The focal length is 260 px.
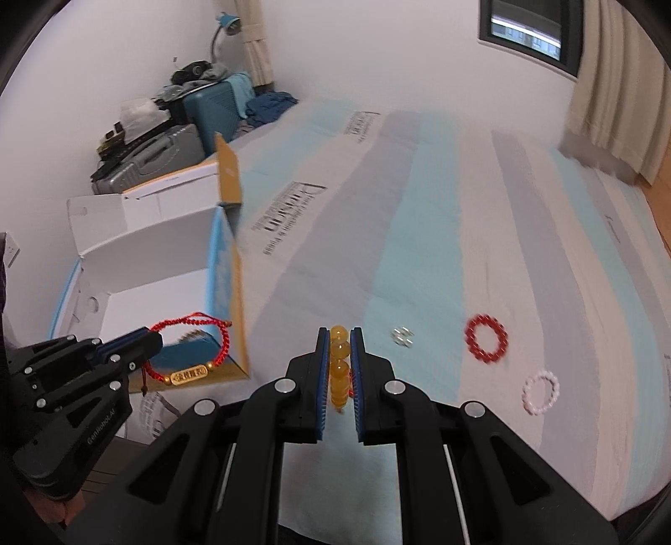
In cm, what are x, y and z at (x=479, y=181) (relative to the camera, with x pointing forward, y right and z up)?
(63.6, 39.3, 26.4)

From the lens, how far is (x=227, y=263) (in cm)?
34.7

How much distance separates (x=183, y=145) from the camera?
0.761m

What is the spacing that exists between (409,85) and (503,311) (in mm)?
1042

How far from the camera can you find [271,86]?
106.0cm

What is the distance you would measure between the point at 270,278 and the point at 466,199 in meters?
0.493

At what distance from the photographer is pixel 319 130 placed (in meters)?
0.872

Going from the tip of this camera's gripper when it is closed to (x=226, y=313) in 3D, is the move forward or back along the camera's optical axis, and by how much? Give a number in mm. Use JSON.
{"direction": "forward", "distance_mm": 159}

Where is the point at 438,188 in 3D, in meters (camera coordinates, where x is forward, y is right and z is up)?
(0.608, 0.244, 0.218)

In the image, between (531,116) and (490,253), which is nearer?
(490,253)

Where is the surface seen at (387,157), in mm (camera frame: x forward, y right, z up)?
(725, 137, 354)

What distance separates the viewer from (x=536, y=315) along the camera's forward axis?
348mm

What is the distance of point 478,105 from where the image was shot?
0.848m

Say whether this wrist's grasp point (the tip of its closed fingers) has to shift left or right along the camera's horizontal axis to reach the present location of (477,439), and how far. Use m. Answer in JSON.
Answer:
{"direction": "right", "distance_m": 0.033}

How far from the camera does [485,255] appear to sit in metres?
0.447

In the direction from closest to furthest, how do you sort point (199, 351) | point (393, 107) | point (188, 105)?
point (199, 351)
point (188, 105)
point (393, 107)

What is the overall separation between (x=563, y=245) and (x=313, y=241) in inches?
23.82

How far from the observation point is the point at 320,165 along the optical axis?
0.698 metres

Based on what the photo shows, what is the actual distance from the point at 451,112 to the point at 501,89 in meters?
0.276

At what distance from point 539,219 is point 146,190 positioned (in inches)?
40.38

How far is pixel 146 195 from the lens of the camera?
1.637 ft

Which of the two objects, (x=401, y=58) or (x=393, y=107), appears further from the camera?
(x=393, y=107)

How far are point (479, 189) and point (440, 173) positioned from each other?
0.396 feet

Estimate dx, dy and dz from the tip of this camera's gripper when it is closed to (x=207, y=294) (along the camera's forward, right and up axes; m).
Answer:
(0.119, -0.146, 0.014)

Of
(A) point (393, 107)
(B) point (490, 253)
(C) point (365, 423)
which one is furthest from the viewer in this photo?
(A) point (393, 107)

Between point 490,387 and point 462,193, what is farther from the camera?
point 462,193

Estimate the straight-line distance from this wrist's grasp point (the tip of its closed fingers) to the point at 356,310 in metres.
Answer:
0.247
